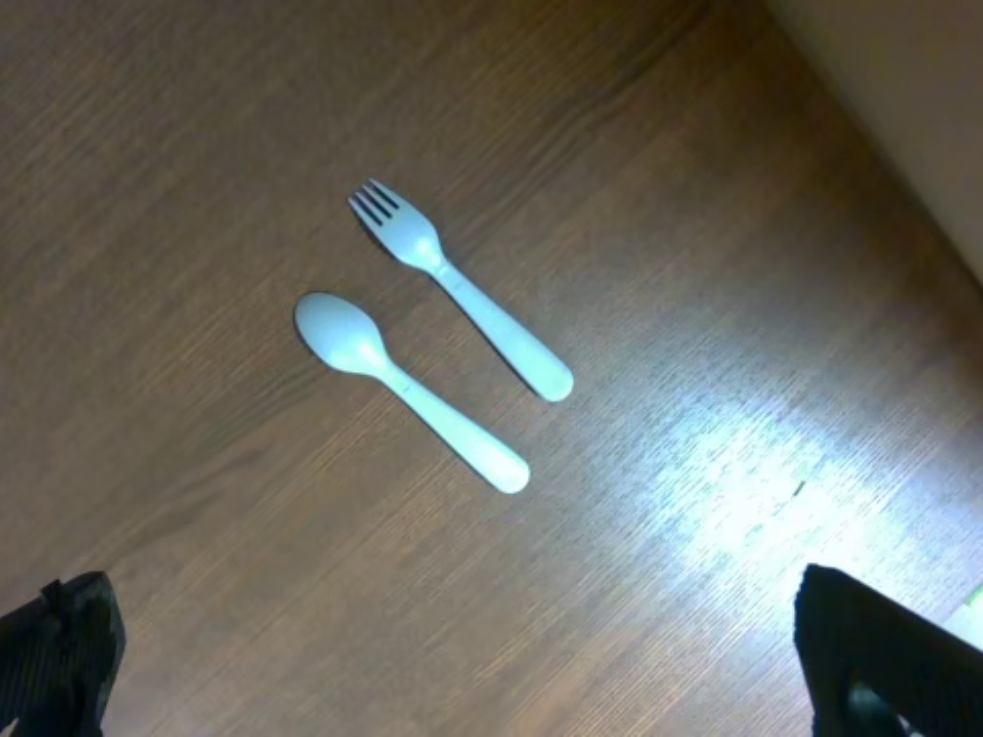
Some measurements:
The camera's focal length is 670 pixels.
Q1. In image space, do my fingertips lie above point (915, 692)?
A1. yes

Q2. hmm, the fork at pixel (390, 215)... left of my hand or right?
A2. left

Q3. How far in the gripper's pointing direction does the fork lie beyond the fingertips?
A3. 281 millimeters

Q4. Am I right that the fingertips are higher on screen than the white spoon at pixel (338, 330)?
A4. no

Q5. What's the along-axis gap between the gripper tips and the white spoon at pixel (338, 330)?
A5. 256 millimeters

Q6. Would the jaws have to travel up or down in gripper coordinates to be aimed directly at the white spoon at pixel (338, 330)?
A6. down

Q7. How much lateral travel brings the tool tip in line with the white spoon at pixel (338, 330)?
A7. 56 millimeters left

